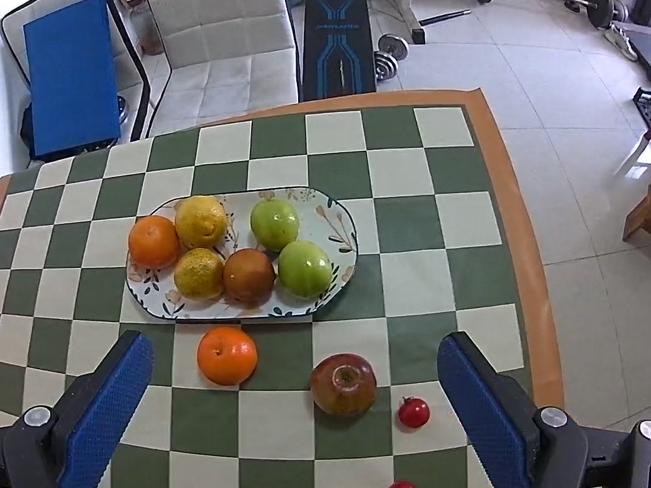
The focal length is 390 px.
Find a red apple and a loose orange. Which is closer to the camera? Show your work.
Red apple: pixel (343, 383), depth ≈ 32.7 cm
Loose orange: pixel (226, 356), depth ≈ 36.2 cm
Comparison: 32.7 < 36.2
Answer: red apple
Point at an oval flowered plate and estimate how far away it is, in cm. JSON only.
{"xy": [340, 229], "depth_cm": 43.7}
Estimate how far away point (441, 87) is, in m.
1.512
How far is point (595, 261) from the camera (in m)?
1.068
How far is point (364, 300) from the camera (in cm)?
41.6
